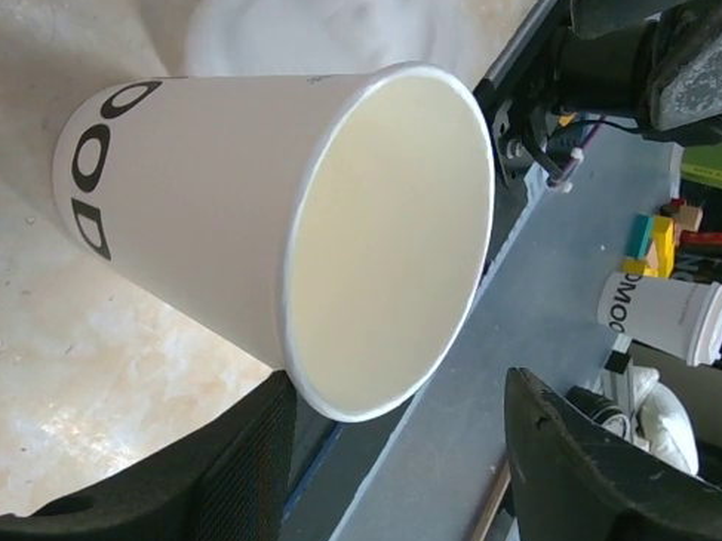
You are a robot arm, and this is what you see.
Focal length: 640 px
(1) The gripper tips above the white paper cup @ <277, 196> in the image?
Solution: Nope.
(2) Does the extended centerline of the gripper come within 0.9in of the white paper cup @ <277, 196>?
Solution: Nope.
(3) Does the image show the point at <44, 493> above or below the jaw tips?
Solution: Below.
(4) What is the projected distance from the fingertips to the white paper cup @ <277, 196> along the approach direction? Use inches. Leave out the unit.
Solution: 0.6
